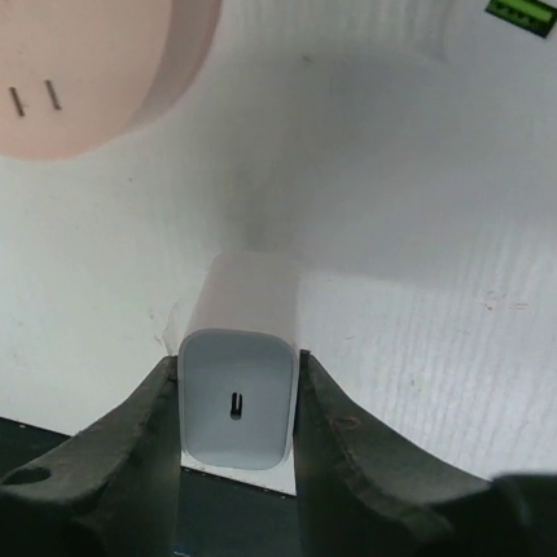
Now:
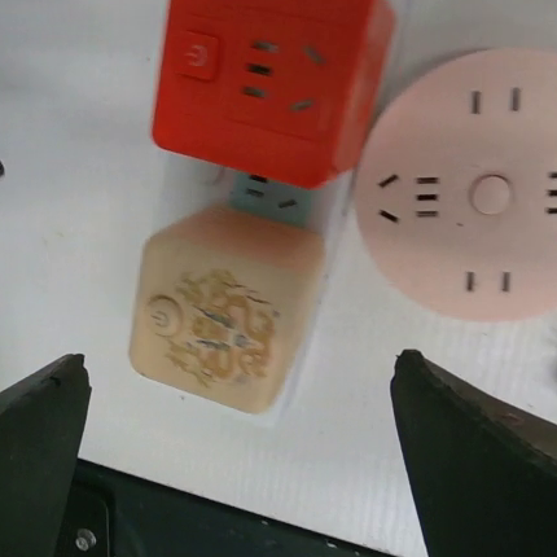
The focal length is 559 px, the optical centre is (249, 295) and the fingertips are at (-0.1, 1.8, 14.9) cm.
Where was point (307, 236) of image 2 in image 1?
out of view
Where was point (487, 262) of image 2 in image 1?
[22, 68]
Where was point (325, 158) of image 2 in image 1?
out of view
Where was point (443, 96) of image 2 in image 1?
out of view
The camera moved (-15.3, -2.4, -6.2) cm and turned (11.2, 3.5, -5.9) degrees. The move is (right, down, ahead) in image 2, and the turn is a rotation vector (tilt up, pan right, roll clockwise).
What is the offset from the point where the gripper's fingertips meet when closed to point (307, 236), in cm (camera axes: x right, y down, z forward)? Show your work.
Same point in image 1: out of view, so can't triangulate
Estimated depth ≈ 22.0 cm
Right of the camera = (x - centre x) * depth / focal length = (307 - 249) * 22.0 / 559 = 2.3 cm
Down from the camera = (y - centre y) * depth / focal length = (236 - 295) * 22.0 / 559 = -2.3 cm
From the fingertips = (right, down, depth) - fingertips = (2.3, -2.3, 22.0) - (-0.1, 1.8, 14.9) = (2.4, -4.1, 7.1) cm
If I closed now, would that point be between the fingertips? no
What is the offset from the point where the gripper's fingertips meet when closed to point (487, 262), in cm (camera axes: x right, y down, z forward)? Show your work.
Same point in image 1: (22, 68)
Lens distortion: small
Corrected for the turn = (22, 68) rotated by (-11.2, -3.5, 5.9) degrees = (15, 161)
Parallax in x = 15 - 487 = -472 px
Pixels from centre = 15 - 249 = -234 px
Depth = (focal length * move right - pixels from centre * move ahead) / parallax = (559 * (-15.3) - (-234) * (-6.2)) / (-472) = (-8552.7 - 1450.8) / (-472) = -10003.5 / (-472) = 21.2 cm
Right of the camera = (x - centre x) * depth / focal length = (487 - 249) * 21.2 / 559 = 9.0 cm
Down from the camera = (y - centre y) * depth / focal length = (262 - 295) * 21.2 / 559 = -1.3 cm
From the fingertips = (right, down, depth) - fingertips = (9.0, -1.3, 21.2) - (-0.1, 1.8, 14.9) = (9.1, -3.1, 6.3) cm
If I closed now, would that point be between the fingertips? no
